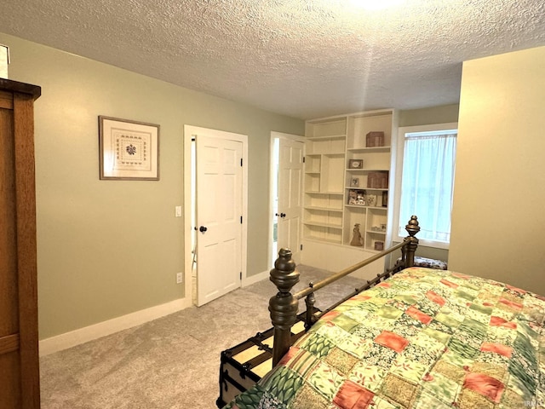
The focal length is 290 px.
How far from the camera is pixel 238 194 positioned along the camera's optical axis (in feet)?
12.3

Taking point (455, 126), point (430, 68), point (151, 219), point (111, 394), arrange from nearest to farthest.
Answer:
1. point (111, 394)
2. point (430, 68)
3. point (151, 219)
4. point (455, 126)

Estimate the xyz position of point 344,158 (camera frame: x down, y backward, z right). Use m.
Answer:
(-0.75, -4.64, 1.16)

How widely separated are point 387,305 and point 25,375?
163 centimetres

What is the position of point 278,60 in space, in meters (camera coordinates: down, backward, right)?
(-1.16, -2.30, 0.05)

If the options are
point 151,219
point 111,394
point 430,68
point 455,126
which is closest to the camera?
point 111,394

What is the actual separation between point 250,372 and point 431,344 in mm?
826

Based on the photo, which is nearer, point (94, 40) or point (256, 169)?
point (94, 40)

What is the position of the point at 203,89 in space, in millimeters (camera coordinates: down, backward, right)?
(-1244, -3119, -745)

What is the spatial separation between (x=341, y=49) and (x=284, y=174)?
2.47m

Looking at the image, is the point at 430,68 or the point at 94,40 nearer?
the point at 94,40

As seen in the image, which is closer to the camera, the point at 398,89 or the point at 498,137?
the point at 498,137

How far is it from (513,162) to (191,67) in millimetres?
2673

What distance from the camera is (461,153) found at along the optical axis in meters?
2.35

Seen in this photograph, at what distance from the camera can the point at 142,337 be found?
260 cm

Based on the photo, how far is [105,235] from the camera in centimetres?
259

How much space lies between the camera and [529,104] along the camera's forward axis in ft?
6.79

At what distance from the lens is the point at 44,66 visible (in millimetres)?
2180

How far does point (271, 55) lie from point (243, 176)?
178 cm

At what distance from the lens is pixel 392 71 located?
2525mm

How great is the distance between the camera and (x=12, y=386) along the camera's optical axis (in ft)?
3.90

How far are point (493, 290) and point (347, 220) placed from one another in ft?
9.50

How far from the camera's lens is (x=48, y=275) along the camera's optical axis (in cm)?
230
